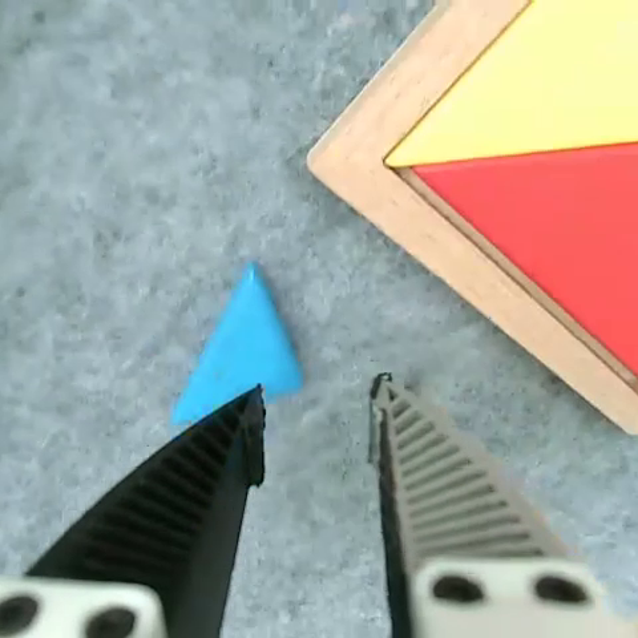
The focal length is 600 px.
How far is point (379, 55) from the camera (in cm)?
11.3
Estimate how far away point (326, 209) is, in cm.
12.9
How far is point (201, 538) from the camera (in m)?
0.089
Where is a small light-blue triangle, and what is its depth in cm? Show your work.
Position in the image: (243, 352)
Opposite edges: (208, 341), (299, 387)
Span in pixels = √((299 − 208)² + (387 − 341)²) = 102 px
Actual span ≈ 2.7 cm
Depth = focal length × actual span ÷ span in pixels = 600 × 2.7 ÷ 102 = 15.9 cm
